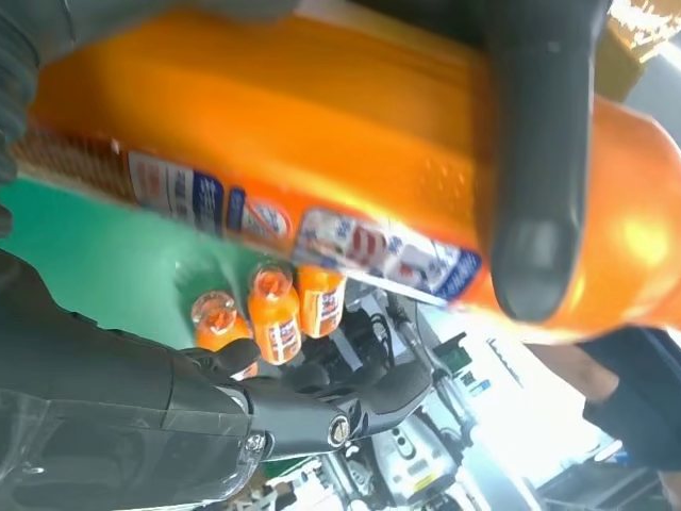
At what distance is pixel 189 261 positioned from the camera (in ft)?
1.74

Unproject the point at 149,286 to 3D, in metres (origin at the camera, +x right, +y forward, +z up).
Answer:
(-0.223, 0.523, -0.037)

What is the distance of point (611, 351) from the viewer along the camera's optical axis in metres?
1.10

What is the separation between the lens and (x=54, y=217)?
390 mm

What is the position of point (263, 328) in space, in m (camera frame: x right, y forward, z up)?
(-0.112, 0.654, -0.105)

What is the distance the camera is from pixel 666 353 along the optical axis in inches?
43.43

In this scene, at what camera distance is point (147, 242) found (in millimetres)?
475

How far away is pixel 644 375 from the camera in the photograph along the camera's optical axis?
107.8 centimetres

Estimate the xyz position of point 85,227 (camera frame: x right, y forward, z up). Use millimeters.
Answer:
(-239, 416, 26)

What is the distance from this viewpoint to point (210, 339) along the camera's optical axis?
587 mm

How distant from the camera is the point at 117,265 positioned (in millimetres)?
473

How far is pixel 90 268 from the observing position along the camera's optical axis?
45.2 centimetres
